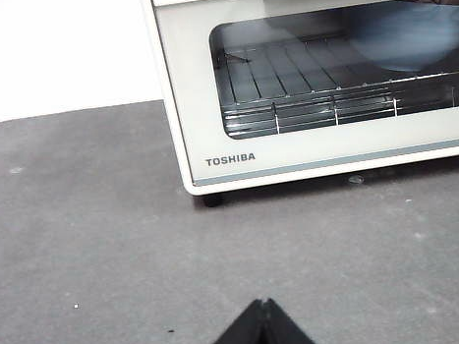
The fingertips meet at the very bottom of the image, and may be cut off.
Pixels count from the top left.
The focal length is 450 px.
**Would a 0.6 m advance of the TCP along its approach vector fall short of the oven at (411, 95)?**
Nope.

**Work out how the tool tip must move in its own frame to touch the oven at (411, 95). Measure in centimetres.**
12.0 cm right; 4.1 cm up; 27.3 cm forward.

